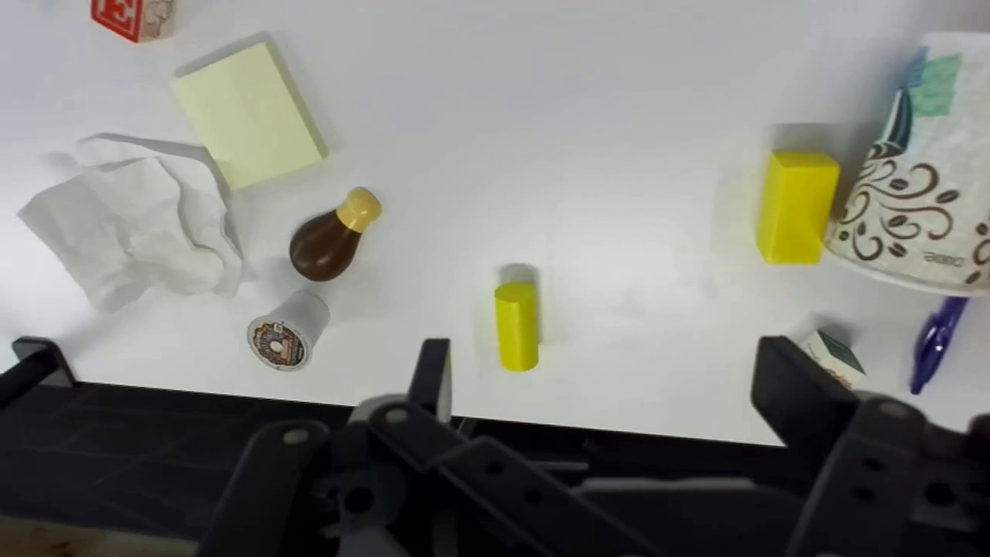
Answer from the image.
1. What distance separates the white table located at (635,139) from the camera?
13.5 in.
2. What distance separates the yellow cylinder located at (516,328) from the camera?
15.4 in.
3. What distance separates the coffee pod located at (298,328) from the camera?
15.8 in.
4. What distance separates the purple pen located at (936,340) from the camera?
14.6 in.
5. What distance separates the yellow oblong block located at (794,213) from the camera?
12.8 in.
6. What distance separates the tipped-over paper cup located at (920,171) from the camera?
10.5 in.
